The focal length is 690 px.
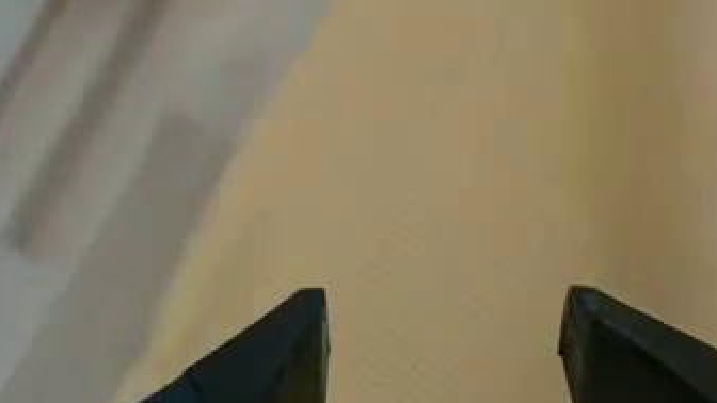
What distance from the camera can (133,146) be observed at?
0.823ft

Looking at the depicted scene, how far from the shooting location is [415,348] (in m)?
0.194

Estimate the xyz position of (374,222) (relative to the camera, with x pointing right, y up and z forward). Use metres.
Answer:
(0.005, -0.006, 0.206)

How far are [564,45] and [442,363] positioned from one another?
9.4 centimetres

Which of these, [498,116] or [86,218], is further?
[86,218]

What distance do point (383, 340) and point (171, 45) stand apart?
0.133m

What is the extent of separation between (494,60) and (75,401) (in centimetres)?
18.3

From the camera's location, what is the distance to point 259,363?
3.06 inches

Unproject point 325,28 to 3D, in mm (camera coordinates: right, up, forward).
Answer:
(-11, 56, 224)

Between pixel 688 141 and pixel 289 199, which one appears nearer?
pixel 688 141

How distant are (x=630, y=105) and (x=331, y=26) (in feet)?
0.315

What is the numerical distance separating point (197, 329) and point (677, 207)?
0.149 metres

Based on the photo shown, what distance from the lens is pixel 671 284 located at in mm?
169

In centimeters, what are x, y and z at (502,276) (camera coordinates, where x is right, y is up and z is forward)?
(3.9, -2.0, 18.7)

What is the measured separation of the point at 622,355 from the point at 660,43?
12.3 cm

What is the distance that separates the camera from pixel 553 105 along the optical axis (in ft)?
0.620

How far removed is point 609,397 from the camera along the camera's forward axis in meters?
0.088

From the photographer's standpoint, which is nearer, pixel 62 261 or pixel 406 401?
pixel 406 401

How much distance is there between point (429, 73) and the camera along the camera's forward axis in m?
0.206

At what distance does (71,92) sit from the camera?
26.9 centimetres

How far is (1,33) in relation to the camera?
0.293 metres
